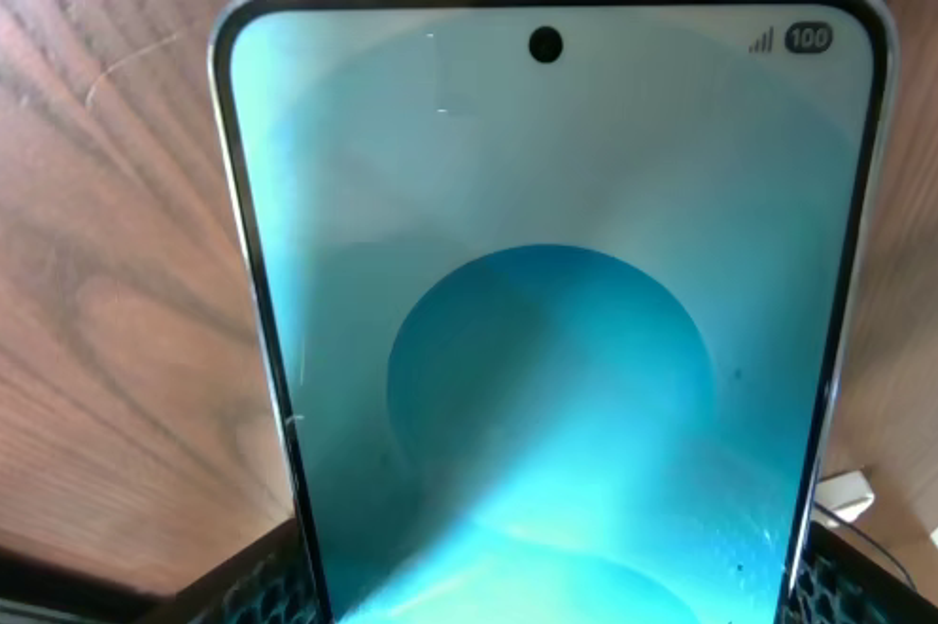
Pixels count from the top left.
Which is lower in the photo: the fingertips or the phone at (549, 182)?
the fingertips
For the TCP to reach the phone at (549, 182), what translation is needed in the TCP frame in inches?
0.1 inches right, then 2.3 inches up, then 0.1 inches back
